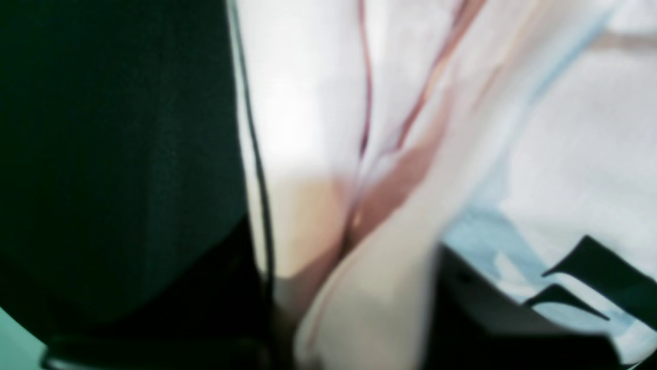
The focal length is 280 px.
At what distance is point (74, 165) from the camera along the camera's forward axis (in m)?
0.19

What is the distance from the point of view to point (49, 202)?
0.682 ft

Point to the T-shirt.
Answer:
[390,170]

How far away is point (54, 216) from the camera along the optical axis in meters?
0.21
